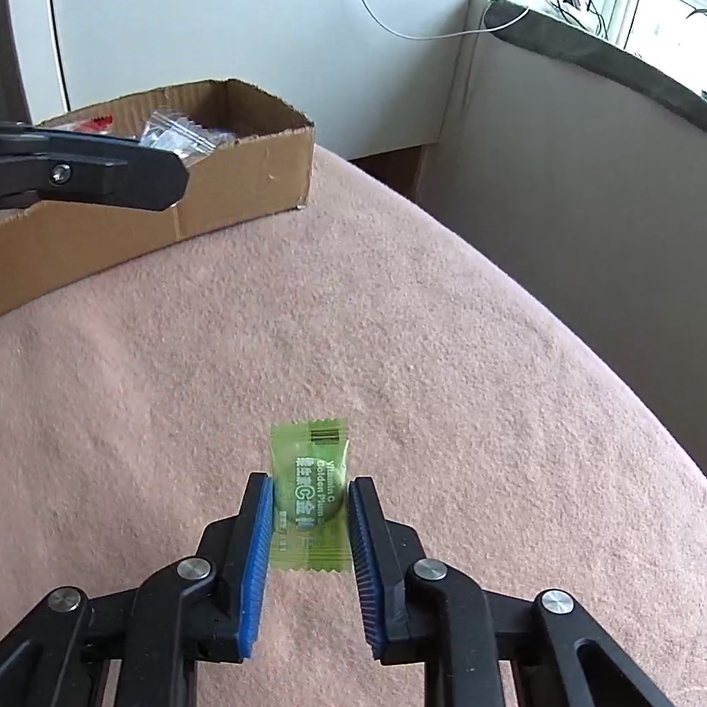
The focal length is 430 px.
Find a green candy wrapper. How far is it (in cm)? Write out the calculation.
Location: (308, 453)
Opposite edges: (309, 422), (310, 570)
Apparent size = √((310 − 309)² + (570 − 422)²) = 148 px
Real size ≈ 4.5 cm
Depth = focal length × real size ÷ apparent size = 430 × 4.5 ÷ 148 = 13.1 cm
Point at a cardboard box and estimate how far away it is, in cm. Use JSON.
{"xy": [1, 266], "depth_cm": 19.0}
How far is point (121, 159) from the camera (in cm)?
9.8
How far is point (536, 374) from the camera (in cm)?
21.4
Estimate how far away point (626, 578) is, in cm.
14.8
